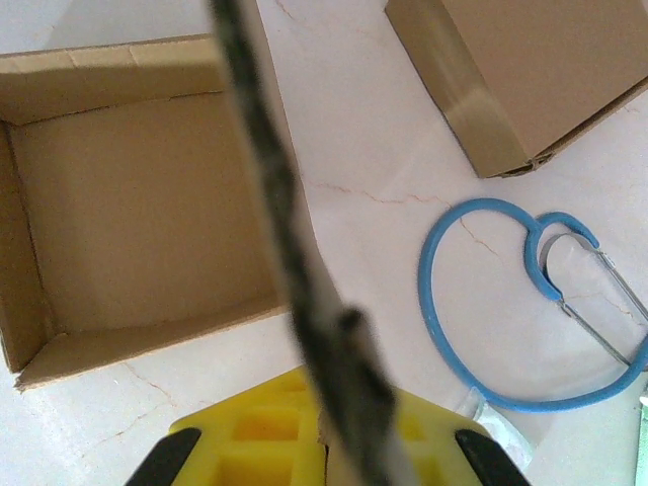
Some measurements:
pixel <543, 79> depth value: 10.4 in.
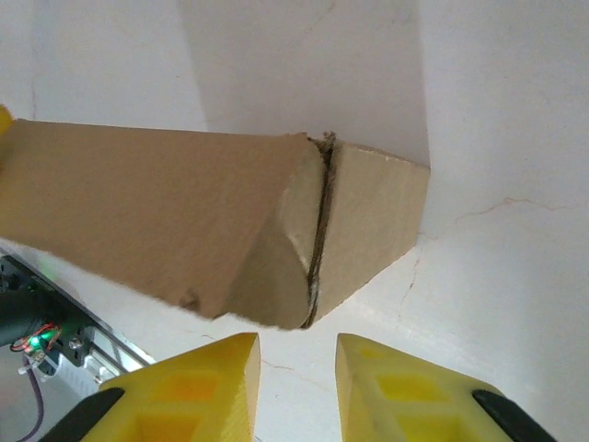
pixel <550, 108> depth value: 7.3 in.
